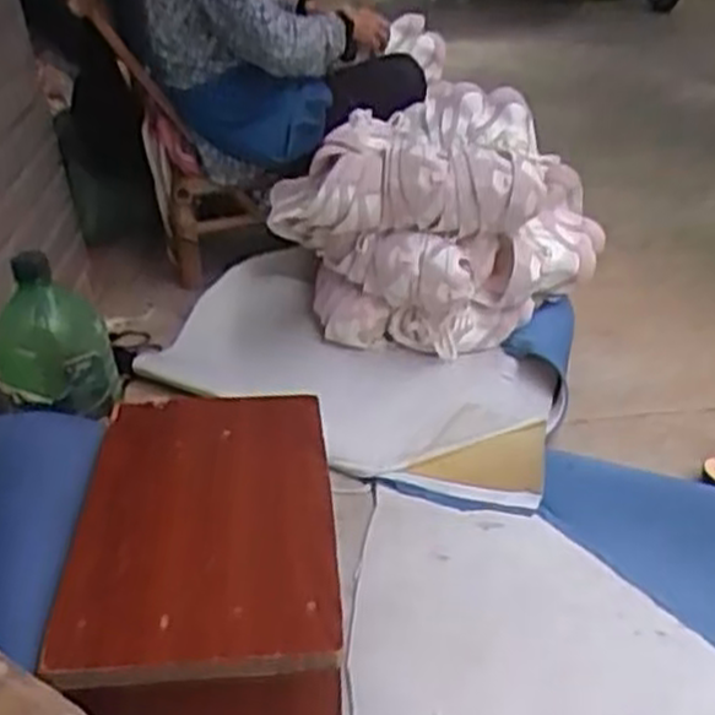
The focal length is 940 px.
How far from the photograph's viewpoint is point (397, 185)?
1553 mm

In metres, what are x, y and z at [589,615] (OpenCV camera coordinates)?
(0.284, 0.315, 1.099)

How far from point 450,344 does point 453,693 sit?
2.505 ft

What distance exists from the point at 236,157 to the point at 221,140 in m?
0.073

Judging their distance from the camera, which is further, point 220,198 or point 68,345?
point 220,198

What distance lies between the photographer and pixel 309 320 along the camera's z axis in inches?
72.63

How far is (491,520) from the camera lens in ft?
4.261

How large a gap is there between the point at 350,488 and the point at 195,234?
2.730 feet

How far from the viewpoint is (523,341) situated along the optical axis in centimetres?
165.8

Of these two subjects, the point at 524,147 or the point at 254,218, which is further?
the point at 254,218

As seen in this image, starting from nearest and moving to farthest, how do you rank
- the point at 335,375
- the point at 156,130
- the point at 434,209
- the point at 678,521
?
the point at 678,521, the point at 434,209, the point at 335,375, the point at 156,130

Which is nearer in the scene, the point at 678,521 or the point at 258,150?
the point at 678,521

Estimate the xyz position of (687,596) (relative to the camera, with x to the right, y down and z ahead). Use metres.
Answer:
(0.425, 0.306, 1.148)

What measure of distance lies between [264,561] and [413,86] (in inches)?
50.52

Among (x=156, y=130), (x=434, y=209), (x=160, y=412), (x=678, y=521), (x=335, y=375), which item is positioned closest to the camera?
(x=160, y=412)

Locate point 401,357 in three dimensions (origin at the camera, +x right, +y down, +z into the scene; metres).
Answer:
(0.084, 0.004, 1.731)

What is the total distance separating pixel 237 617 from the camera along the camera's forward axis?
783 mm

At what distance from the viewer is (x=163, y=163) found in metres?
1.987

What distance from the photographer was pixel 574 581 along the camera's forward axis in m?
1.160

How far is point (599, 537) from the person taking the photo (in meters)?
1.252

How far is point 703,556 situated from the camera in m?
1.179

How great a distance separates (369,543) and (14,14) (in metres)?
1.061

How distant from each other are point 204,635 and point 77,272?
1.268m
